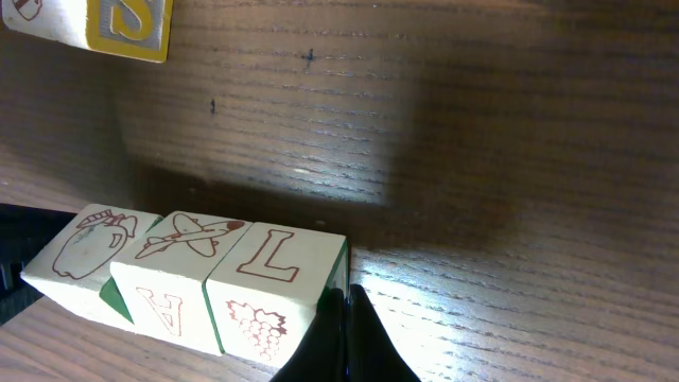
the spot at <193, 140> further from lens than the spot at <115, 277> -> yes
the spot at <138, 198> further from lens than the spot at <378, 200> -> yes
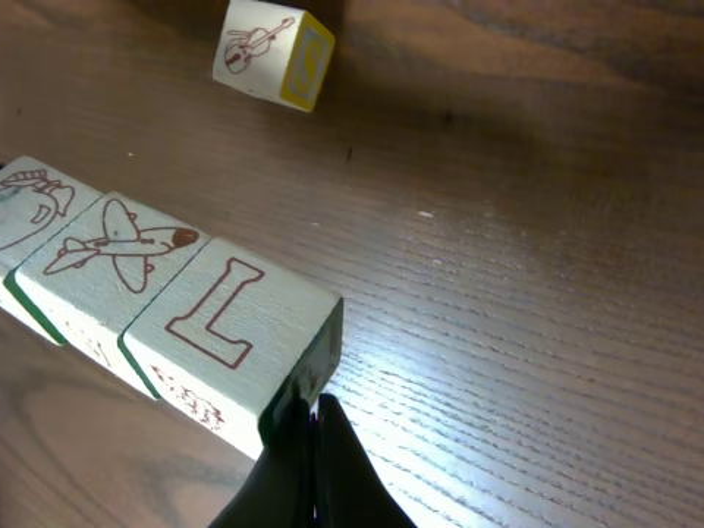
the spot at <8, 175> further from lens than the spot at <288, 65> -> no
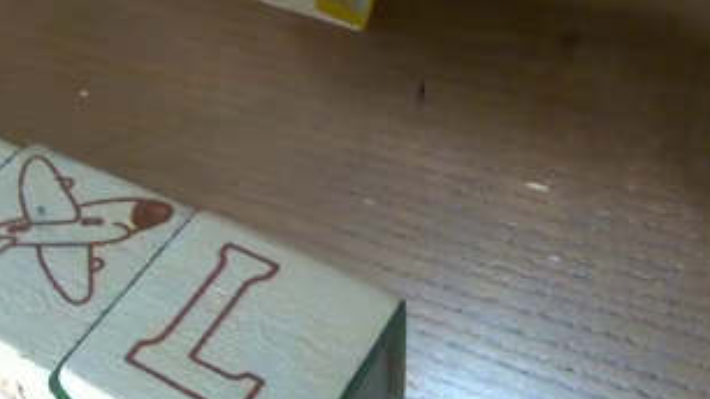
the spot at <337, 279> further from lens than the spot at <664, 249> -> no
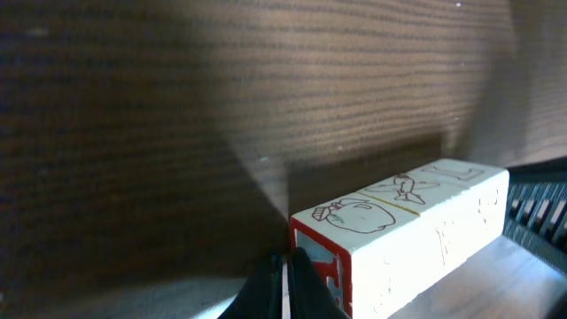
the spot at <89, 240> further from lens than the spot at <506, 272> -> no
